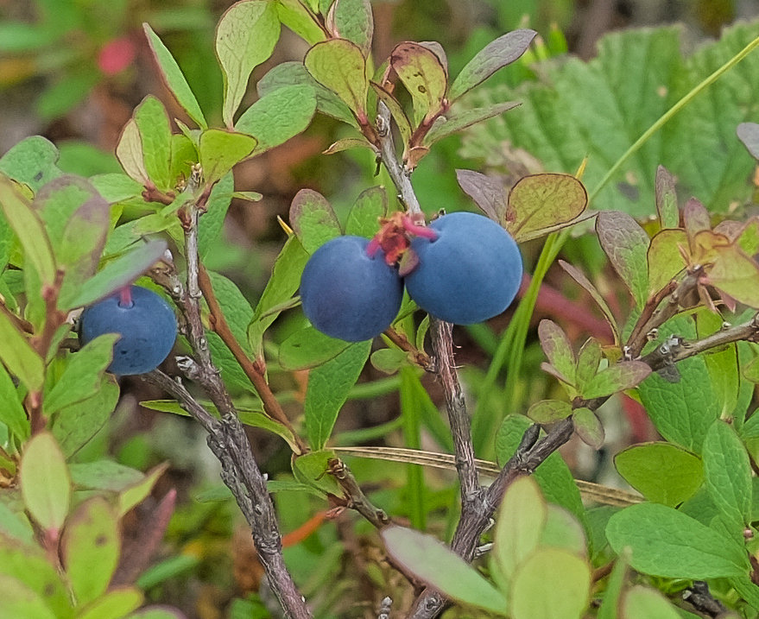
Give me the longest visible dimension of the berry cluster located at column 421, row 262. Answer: 0.7 inches
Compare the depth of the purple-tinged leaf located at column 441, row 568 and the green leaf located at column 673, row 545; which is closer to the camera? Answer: the purple-tinged leaf
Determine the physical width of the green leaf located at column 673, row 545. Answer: 0.2 inches
